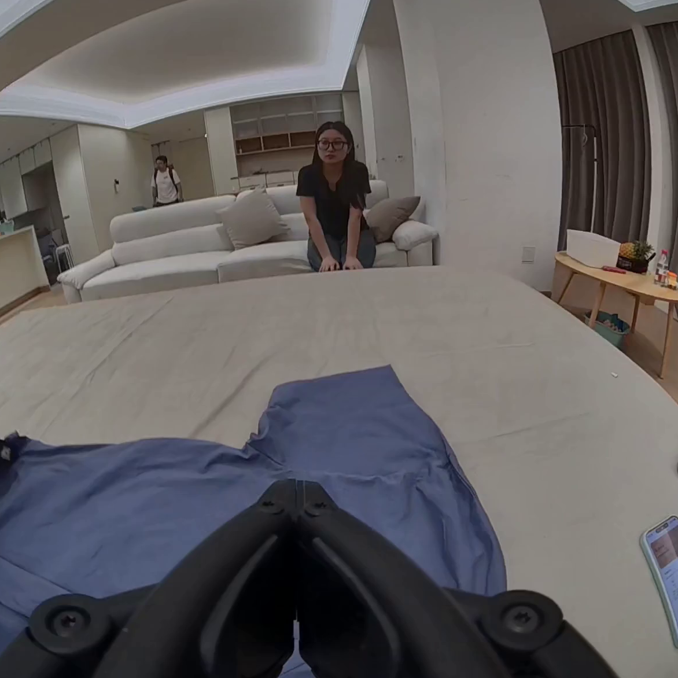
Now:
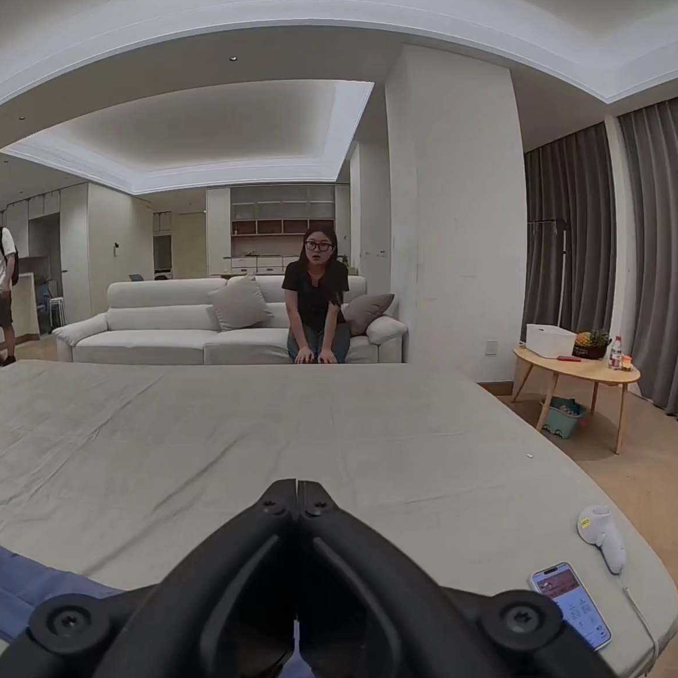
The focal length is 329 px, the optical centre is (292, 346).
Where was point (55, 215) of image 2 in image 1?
[48, 164]
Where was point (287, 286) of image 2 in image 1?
[301, 192]
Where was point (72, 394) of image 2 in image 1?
[70, 336]
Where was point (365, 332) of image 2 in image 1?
[391, 239]
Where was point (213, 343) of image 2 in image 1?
[226, 263]
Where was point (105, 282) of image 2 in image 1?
[107, 219]
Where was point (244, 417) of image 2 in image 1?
[267, 336]
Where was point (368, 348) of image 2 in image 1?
[396, 255]
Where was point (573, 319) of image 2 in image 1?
[606, 233]
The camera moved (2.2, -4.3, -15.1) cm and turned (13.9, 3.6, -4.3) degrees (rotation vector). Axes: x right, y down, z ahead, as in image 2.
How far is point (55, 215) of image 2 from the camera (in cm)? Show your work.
In image 1: (48, 164)
Lens distortion: too large to triangulate
Depth by eye ≈ 441.8 cm
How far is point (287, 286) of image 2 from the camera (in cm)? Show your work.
In image 1: (301, 192)
Lens distortion: too large to triangulate
Depth by eye ≈ 196.9 cm
